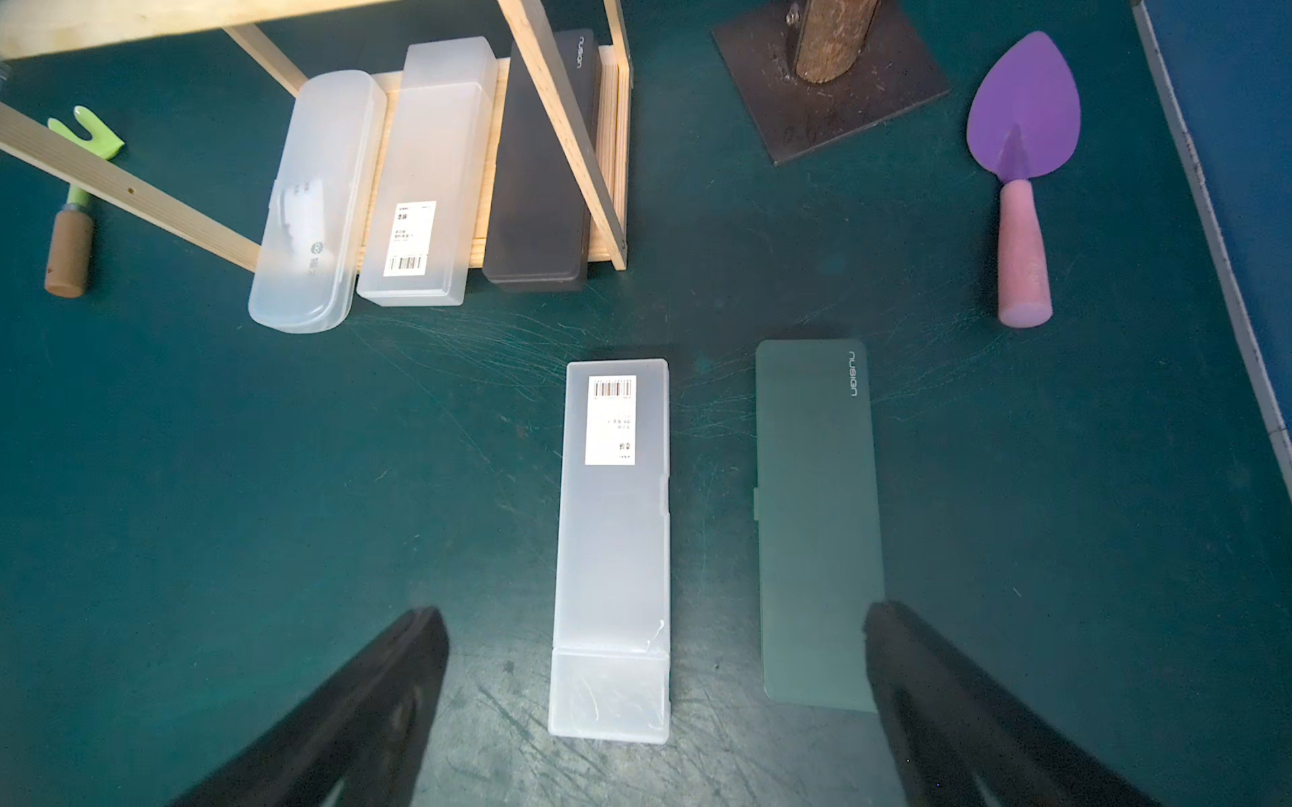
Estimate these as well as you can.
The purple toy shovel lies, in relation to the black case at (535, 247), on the right side of it in the image.
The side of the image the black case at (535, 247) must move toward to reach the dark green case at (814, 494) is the right.
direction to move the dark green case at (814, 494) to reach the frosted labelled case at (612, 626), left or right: left
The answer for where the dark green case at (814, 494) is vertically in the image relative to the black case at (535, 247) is down.
